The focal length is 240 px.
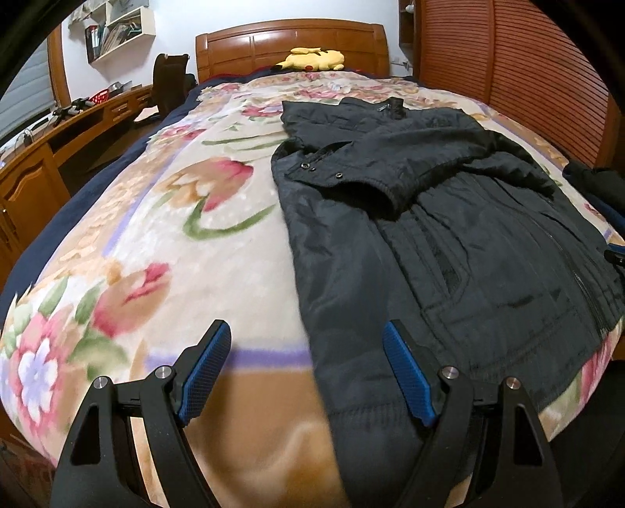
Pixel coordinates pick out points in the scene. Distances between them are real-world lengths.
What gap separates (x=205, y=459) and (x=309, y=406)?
2.46 inches

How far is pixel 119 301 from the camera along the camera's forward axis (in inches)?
6.06

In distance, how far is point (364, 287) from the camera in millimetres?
147

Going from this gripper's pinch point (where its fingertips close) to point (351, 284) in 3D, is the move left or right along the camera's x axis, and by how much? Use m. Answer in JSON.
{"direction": "right", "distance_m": 0.028}

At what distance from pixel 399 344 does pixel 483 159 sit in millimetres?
358

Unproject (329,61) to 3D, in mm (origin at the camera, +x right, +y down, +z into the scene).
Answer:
(145, -1299, 1140)

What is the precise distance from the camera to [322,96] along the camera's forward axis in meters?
0.72

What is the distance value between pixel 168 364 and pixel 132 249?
146mm

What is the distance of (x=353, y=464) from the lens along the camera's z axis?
78mm

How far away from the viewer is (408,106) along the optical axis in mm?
596

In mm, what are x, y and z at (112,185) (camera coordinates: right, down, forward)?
(-377, -151, 336)

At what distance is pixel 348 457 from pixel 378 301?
0.295 feet

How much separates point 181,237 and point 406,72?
2.14 meters

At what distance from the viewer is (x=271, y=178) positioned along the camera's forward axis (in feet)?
0.90

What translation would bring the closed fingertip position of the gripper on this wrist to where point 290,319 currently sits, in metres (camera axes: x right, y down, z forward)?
(-0.010, -0.001, 0.013)

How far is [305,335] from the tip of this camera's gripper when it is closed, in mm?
8

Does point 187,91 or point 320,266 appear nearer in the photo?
point 320,266

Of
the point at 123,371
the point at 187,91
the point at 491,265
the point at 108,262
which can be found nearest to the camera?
the point at 123,371

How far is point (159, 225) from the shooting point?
0.738ft

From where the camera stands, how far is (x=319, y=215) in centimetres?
20.3

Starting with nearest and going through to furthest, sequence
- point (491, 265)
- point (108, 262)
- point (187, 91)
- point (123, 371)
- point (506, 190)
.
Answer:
point (123, 371) < point (491, 265) < point (108, 262) < point (506, 190) < point (187, 91)

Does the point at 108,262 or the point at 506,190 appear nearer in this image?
the point at 108,262

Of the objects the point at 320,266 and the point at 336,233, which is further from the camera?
the point at 336,233

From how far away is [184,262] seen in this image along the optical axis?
183 millimetres

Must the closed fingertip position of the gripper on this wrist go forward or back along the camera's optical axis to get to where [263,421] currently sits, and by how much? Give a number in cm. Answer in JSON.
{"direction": "back", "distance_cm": 3.1}

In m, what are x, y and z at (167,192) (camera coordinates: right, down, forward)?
(-0.187, -0.095, 0.275)

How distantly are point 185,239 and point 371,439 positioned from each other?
8.34 inches
